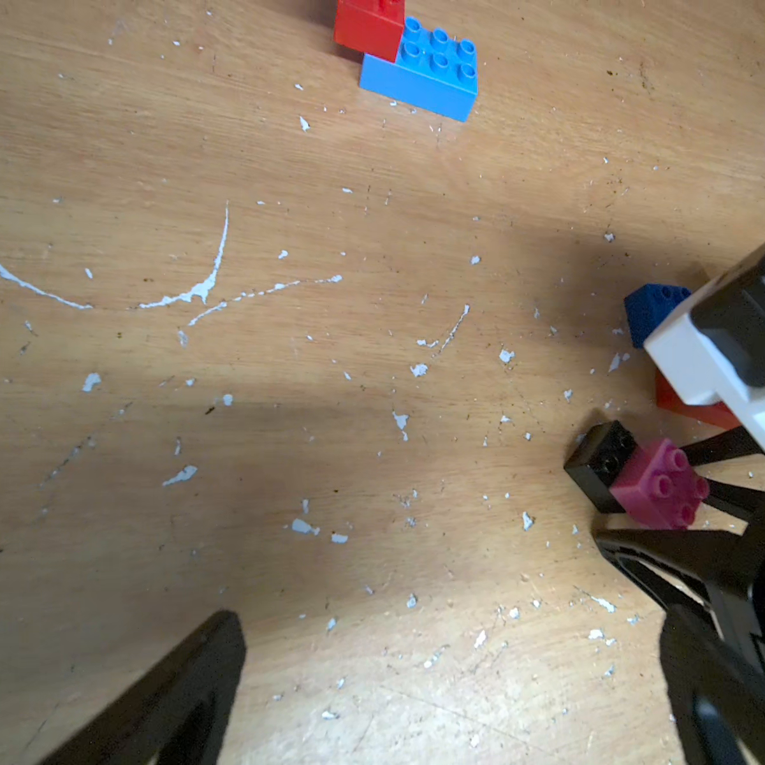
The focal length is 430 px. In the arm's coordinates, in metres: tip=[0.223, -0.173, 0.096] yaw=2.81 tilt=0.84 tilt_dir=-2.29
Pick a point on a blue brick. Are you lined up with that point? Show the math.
Blue brick: pixel (429, 78)
Spot straight below the gripper: (354, 580)
Offset right in the picture ~ 0.023 m
Offset up in the picture ~ 0.236 m
Picture right, in the arm's axes = (cos(yaw), sin(yaw)) = (cos(2.81), sin(2.81)) = (-0.946, 0.326)
Picture up, in the arm's axes = (-sin(yaw), cos(yaw)) = (-0.326, -0.946)
Move = offset right * picture right + offset up * picture up = 0.023 * (-0.946, 0.326) + 0.236 * (-0.326, -0.946) = (-0.099, -0.216) m
New position = tip + move = (0.223, -0.173) + (-0.099, -0.216) = (0.124, -0.389) m
Distance to move = sqrt((-0.099)**2 + (-0.216)**2) = 0.238 m
Lined up (within 0.02 m)? 0.238 >= 0.02, so no
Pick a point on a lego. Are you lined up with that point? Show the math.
Lego: pixel (658, 489)
Spot straight below the gripper: (354, 580)
Offset right in the picture ~ 0.131 m
Offset up in the picture ~ 0.034 m
Picture right, in the arm's axes = (cos(yaw), sin(yaw)) = (cos(2.81), sin(2.81)) = (-0.946, 0.326)
Picture up, in the arm's axes = (-sin(yaw), cos(yaw)) = (-0.326, -0.946)
Move = offset right * picture right + offset up * picture up = 0.131 * (-0.946, 0.326) + 0.034 * (-0.326, -0.946) = (-0.135, 0.011) m
New position = tip + move = (0.223, -0.173) + (-0.135, 0.011) = (0.088, -0.162) m
Distance to move = sqrt((-0.135)**2 + 0.011**2) = 0.135 m
Lined up (within 0.02 m)? 0.135 >= 0.02, so no
